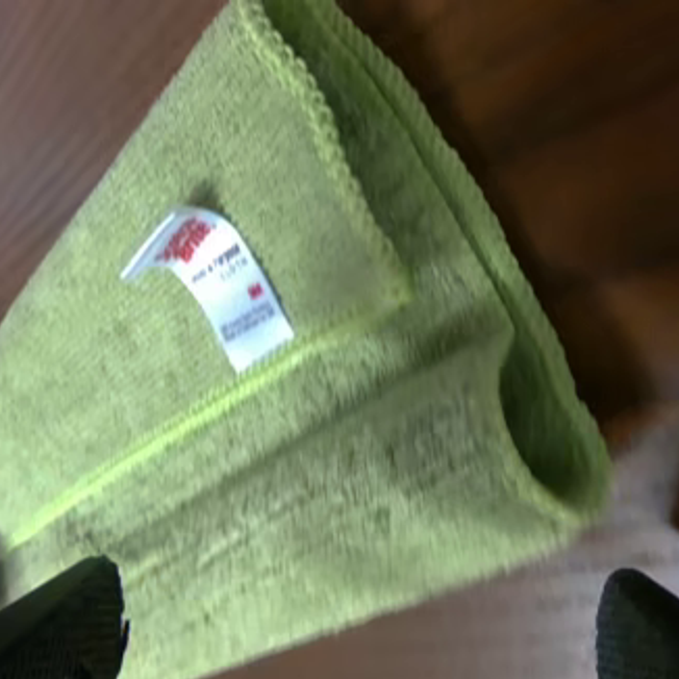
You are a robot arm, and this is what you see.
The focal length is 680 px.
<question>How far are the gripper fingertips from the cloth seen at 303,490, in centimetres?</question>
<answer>3.6cm.</answer>
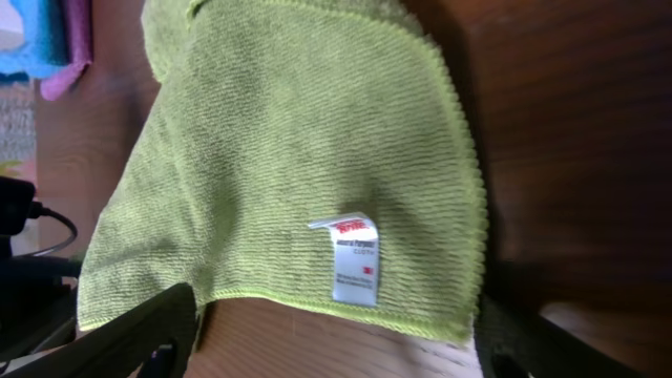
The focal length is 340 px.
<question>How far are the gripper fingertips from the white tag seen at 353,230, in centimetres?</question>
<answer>3.2cm.</answer>
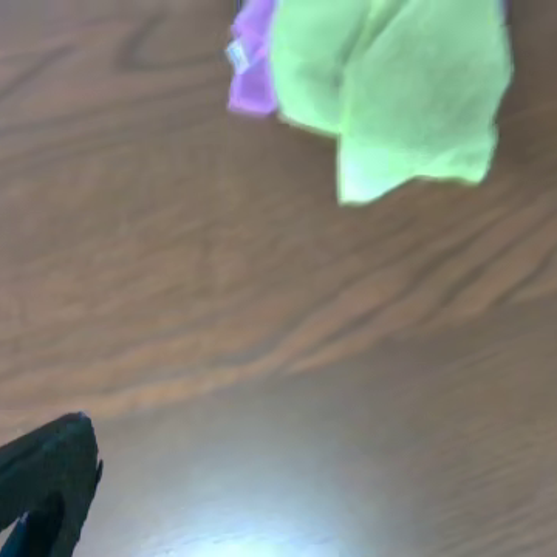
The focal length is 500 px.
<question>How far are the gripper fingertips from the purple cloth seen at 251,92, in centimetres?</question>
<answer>30.9cm.</answer>
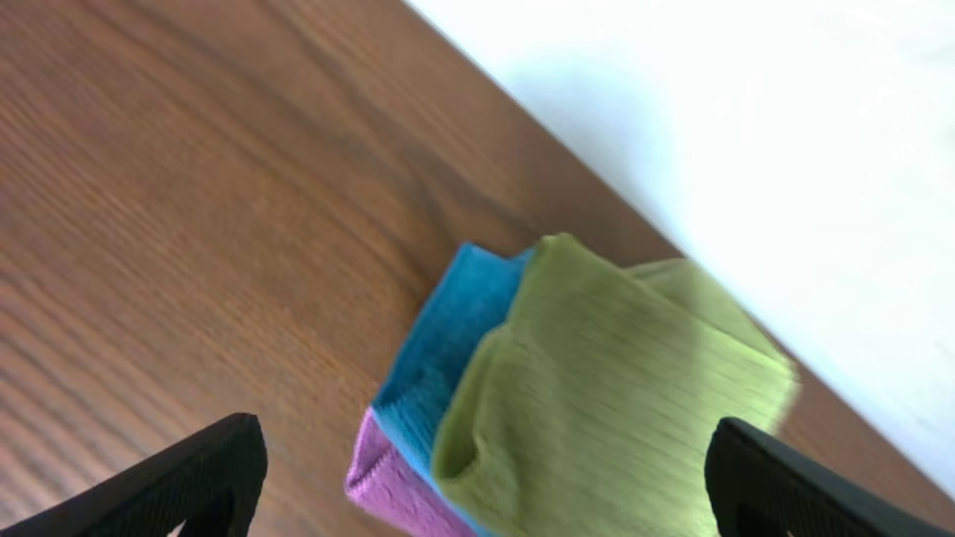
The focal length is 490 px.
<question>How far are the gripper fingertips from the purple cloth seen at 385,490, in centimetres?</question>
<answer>14.6cm.</answer>
